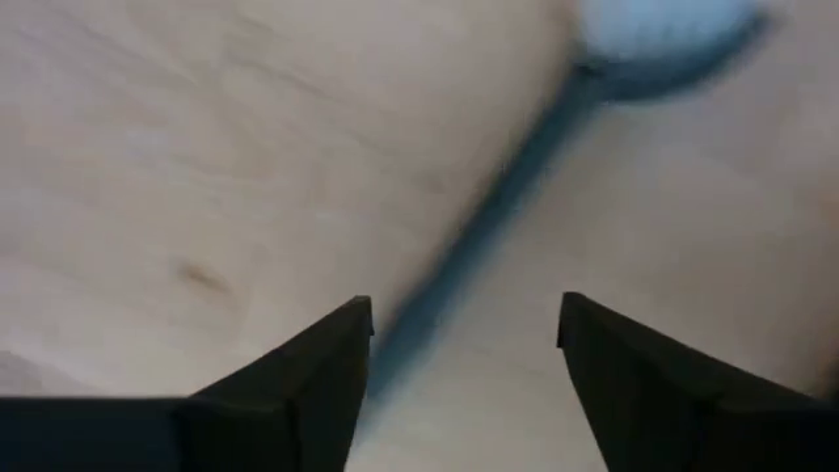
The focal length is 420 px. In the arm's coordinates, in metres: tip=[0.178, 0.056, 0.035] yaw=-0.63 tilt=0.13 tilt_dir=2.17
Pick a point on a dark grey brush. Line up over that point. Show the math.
Dark grey brush: at (526, 184)
Spot straight below the gripper: (466, 249)
Offset right in the image ≈ 0.020 m
Offset up in the image ≈ 0.025 m
Image right, in the arm's axes = (cos(yaw), sin(yaw)) = (cos(-0.63), sin(-0.63)) = (0.808, -0.589)
Image up, in the arm's axes = (-sin(yaw), cos(yaw)) = (0.589, 0.808)
Move = offset right · image right + offset up · image up = 0.020 · (0.808, -0.589) + 0.025 · (0.589, 0.808) = (0.031, 0.008) m
New position = tip + move = (0.178, 0.056) + (0.031, 0.008) = (0.209, 0.064) m
Length of the move = √(0.031² + 0.008²) = 0.032 m
Lined up to begin with (within 0.02 m)? 0.032 ≥ 0.02, so no
